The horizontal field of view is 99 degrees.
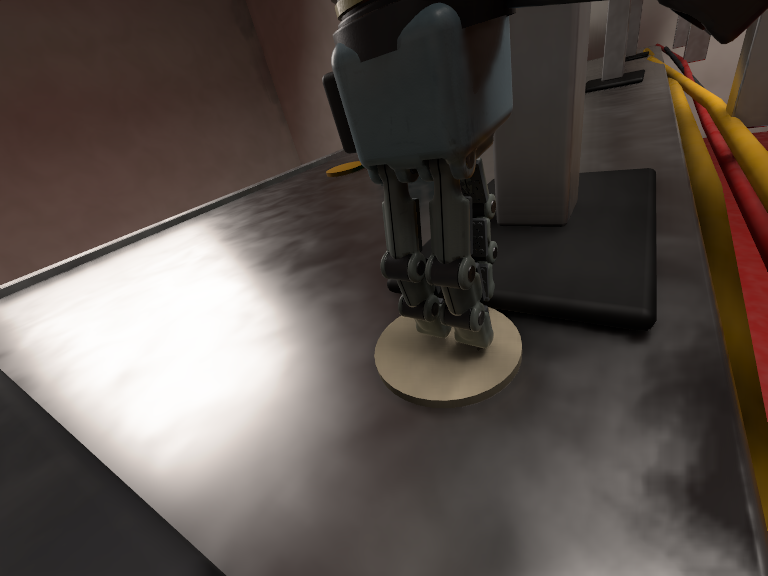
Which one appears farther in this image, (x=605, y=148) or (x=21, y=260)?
(x=21, y=260)

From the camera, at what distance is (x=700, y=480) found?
0.395ft

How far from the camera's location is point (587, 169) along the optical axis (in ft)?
1.449

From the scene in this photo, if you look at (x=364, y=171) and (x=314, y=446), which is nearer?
(x=314, y=446)

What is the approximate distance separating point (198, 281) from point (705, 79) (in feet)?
14.840

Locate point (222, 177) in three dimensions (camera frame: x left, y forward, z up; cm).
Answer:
(254.9, 519.0, 174.4)

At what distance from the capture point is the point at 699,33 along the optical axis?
150.5 cm

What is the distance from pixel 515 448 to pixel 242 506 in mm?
127

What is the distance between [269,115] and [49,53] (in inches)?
108.24

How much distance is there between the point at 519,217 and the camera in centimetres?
29.5

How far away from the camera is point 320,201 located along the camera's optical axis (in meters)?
0.632

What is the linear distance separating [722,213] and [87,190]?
5391 mm

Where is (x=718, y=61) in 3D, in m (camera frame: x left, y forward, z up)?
(-2.965, 2.914, 2.008)

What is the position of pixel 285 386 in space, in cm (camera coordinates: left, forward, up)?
(6.4, 21.3, -6.4)

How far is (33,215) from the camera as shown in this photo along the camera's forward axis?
358.6 centimetres

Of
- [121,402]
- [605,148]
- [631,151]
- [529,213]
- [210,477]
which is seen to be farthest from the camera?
[605,148]

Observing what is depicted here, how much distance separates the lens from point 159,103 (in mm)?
4396

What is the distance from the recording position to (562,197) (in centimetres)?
26.8

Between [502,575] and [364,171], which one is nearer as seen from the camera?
[502,575]

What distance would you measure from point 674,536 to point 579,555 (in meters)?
0.032

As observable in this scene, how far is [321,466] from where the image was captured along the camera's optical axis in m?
0.159

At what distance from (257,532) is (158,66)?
19.496ft

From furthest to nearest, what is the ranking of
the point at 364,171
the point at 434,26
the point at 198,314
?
the point at 364,171 → the point at 198,314 → the point at 434,26
